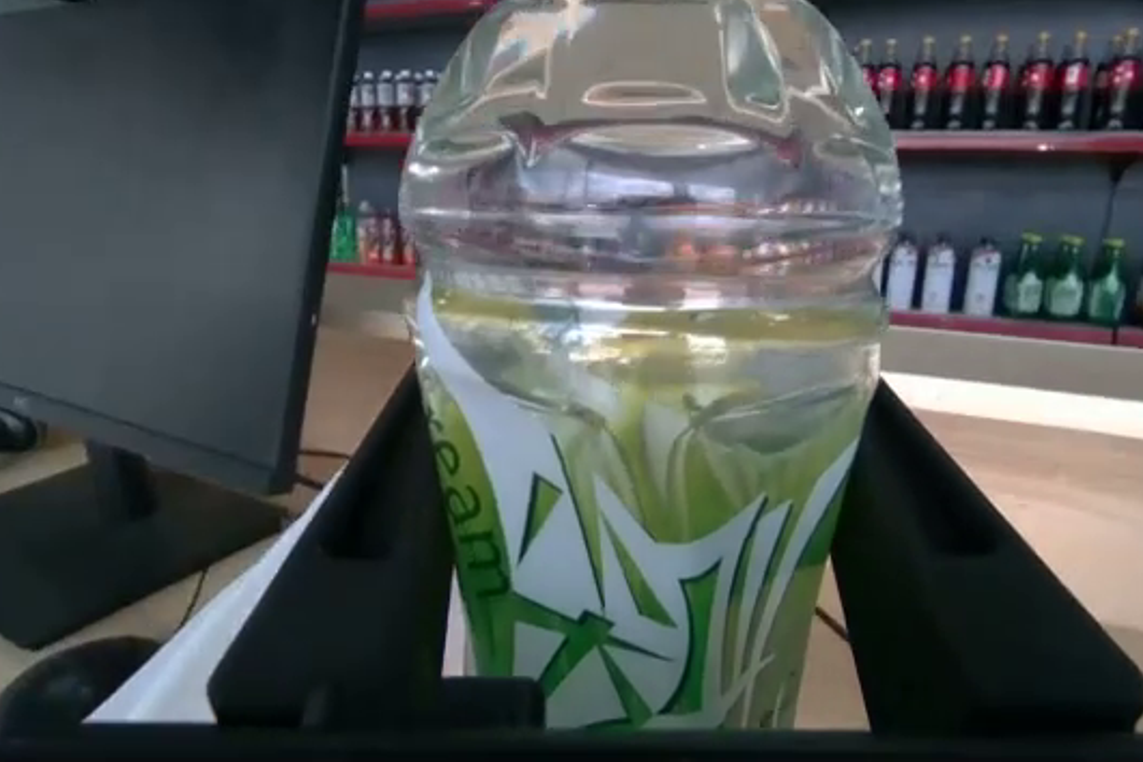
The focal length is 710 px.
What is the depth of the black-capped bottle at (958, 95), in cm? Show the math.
Real size ≈ 21.1 cm
Opposite edges: (958, 41), (958, 128)
Size in pixels = 128 - 41 = 87 px
Distance = focal length * real size / size in pixels = 710 * 21.1 / 87 = 172.2 cm
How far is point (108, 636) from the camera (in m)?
0.392
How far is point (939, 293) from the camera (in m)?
1.707
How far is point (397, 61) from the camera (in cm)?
212.5
